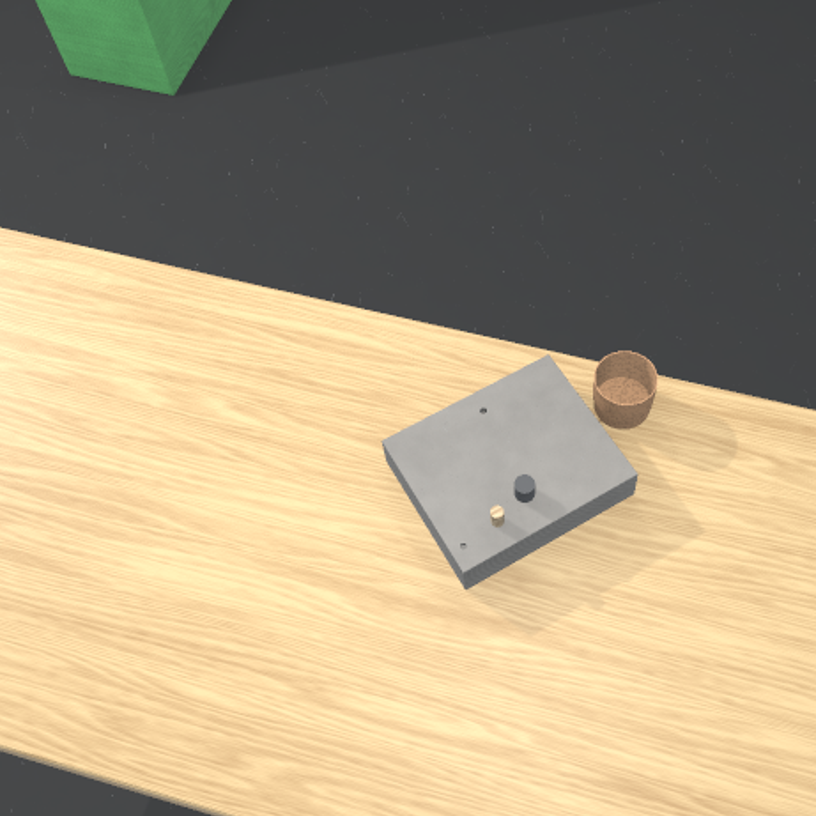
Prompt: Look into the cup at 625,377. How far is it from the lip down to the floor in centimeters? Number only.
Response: 4

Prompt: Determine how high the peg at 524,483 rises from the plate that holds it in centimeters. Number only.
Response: 2

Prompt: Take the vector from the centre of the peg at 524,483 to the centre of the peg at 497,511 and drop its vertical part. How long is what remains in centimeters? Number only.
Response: 4

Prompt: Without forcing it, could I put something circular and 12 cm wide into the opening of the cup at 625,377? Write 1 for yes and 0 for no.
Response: 0

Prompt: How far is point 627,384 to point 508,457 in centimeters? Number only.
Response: 16

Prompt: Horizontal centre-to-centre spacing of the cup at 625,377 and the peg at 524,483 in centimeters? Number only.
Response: 15

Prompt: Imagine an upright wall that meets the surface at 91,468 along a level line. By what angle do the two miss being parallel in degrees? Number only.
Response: 90

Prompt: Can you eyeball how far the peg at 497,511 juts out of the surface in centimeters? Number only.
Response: 2

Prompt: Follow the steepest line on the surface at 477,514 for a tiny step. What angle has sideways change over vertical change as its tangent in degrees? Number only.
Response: 90

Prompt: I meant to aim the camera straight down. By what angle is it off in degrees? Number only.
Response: 31

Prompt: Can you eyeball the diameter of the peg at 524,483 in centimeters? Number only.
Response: 2

